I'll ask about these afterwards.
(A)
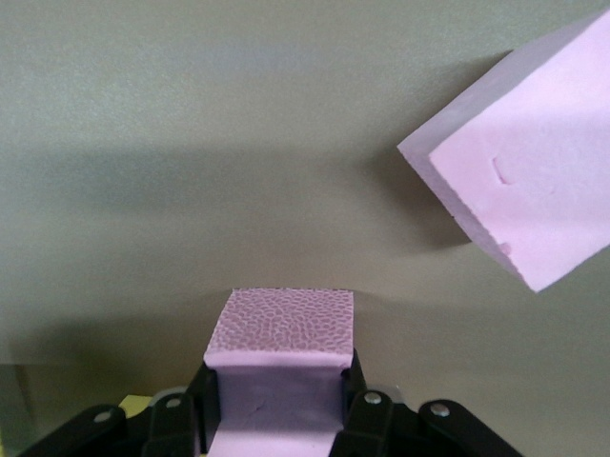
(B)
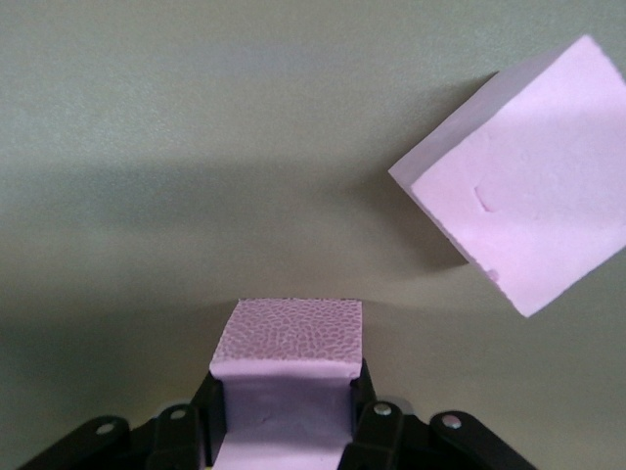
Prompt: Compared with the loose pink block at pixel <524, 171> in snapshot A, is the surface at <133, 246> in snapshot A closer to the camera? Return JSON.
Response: {"estimate": false}

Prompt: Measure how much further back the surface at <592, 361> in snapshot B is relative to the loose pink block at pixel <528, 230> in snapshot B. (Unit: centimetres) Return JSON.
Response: {"estimate_cm": 7.2}

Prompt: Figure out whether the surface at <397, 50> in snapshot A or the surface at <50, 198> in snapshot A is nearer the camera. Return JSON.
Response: {"estimate": "surface at <397, 50> in snapshot A"}

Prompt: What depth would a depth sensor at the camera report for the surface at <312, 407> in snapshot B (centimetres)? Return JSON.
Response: {"estimate_cm": 13.4}

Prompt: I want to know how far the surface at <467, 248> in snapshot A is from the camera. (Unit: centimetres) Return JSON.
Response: {"estimate_cm": 17.5}

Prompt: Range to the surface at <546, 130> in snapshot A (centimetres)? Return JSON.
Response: {"estimate_cm": 10.5}

